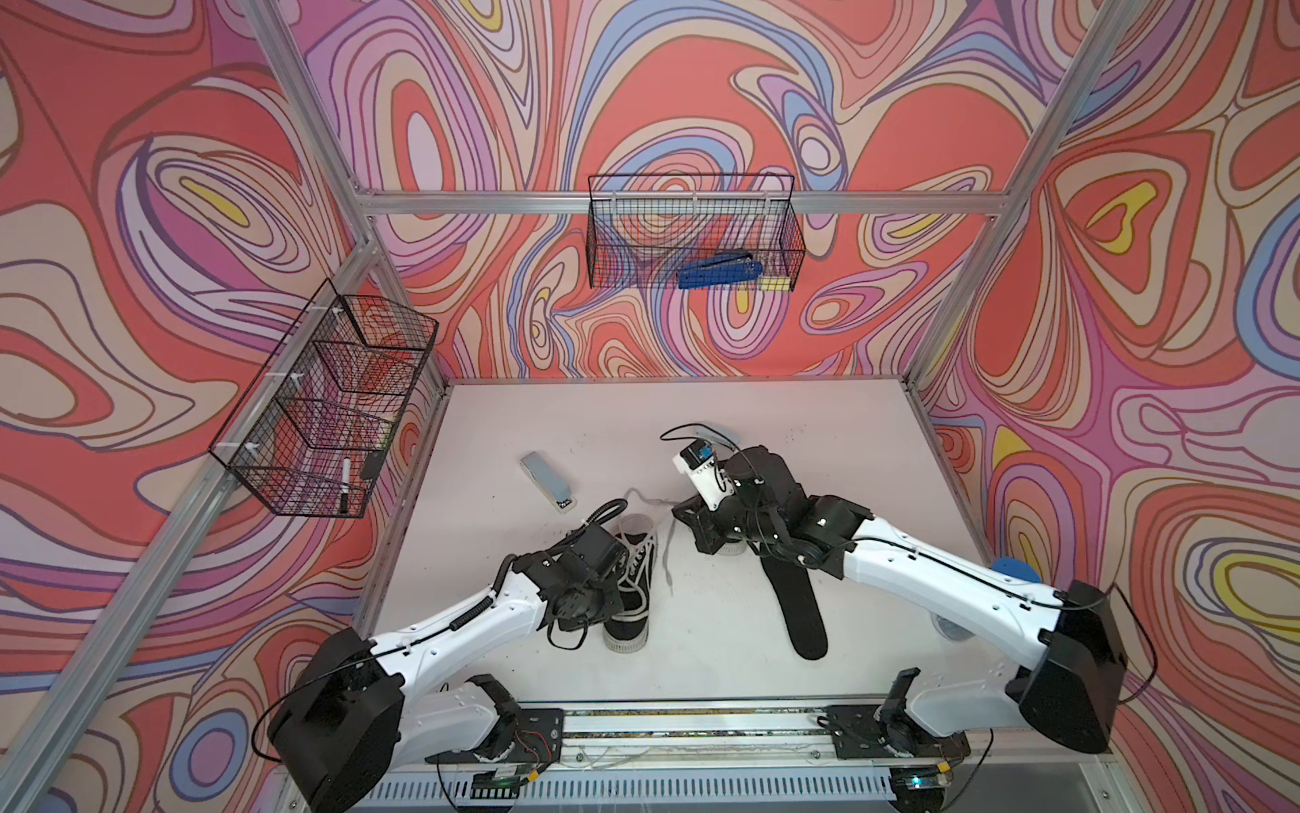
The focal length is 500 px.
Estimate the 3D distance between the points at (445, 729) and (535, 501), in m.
0.502
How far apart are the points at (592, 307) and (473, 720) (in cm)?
81.1
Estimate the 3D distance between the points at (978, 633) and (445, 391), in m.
1.165
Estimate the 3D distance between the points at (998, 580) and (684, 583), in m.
0.535
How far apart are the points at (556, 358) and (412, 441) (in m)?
0.385
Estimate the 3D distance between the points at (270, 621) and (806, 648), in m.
0.823
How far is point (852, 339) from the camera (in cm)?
118.5
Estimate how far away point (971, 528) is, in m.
1.025
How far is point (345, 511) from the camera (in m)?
0.702
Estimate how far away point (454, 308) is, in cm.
110.9
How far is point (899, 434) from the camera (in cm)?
112.9
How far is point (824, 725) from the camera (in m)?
0.743
